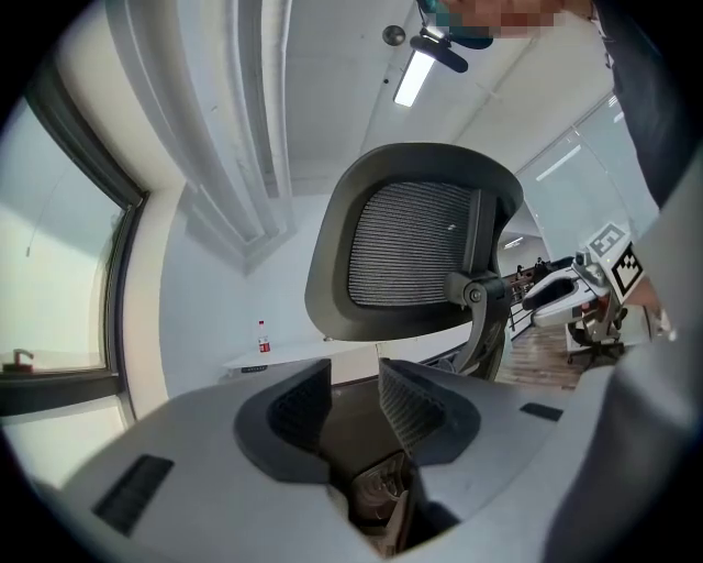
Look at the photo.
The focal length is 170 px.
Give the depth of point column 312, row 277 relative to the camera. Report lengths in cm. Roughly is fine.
Roughly 17 centimeters
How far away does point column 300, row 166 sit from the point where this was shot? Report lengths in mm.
Roughly 2067 millimeters
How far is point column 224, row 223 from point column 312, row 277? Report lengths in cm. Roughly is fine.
Roughly 143 centimeters
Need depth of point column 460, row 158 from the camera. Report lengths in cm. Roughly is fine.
Roughly 11 centimeters
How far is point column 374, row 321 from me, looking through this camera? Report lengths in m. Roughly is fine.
Roughly 0.16 meters
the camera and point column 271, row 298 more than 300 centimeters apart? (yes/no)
No
